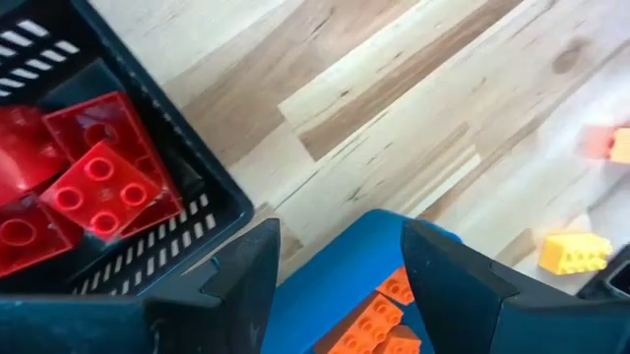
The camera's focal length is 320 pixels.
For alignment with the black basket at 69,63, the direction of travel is left.
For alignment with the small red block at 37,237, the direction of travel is left.
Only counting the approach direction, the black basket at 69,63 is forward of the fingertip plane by 6.1 cm.
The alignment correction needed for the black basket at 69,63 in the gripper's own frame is 12.7 cm left and 5.6 cm up.
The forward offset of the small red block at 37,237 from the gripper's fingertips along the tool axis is 3.3 cm.
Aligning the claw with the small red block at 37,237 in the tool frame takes 14.1 cm left and 2.1 cm down.
